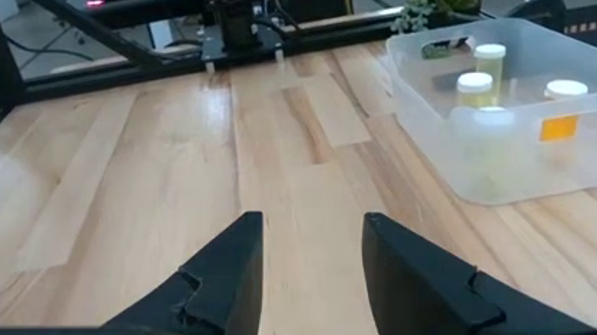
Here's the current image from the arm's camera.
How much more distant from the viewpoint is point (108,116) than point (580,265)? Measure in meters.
0.307
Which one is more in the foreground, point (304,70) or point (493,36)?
point (493,36)
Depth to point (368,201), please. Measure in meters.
0.379
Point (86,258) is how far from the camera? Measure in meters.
0.356
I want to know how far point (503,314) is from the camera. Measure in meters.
0.064
